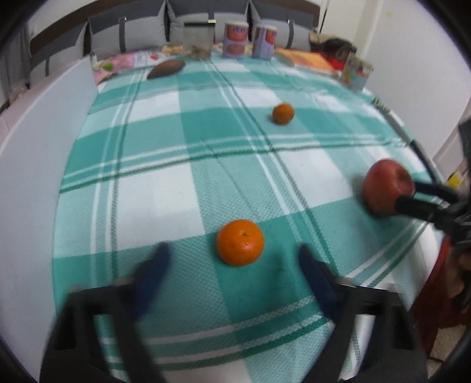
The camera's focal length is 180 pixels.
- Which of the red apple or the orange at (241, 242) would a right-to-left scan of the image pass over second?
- The orange
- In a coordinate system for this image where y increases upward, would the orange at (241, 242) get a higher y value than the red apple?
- No
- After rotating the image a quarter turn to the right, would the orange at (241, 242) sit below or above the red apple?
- Above
